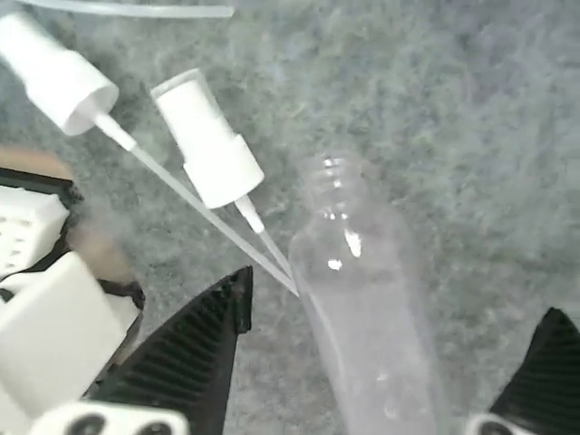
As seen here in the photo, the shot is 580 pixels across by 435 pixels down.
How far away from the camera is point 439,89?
0.440 feet

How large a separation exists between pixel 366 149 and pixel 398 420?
0.435ft

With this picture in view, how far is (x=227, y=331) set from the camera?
0.359 ft

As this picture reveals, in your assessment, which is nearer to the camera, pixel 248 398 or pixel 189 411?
pixel 189 411

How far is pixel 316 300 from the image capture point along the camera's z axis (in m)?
0.18

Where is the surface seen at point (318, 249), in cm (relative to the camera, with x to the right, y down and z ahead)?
(0.8, 1.3, 16.6)

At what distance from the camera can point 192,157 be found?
0.15 meters

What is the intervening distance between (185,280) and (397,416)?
11.8 cm

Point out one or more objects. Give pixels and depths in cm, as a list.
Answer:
- uncapped bottle [363,298]: 17.2 cm

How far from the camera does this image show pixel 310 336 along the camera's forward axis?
0.629 ft

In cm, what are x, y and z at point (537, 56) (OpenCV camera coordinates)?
(7.4, -5.0, 12.6)

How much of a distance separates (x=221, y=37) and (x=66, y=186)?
0.09 m

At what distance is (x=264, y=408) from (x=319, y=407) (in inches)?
1.18

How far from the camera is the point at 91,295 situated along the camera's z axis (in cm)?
15.1

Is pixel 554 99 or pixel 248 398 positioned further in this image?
pixel 248 398

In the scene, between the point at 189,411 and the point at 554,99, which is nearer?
the point at 189,411

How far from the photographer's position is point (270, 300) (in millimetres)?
184

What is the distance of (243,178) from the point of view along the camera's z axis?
148mm
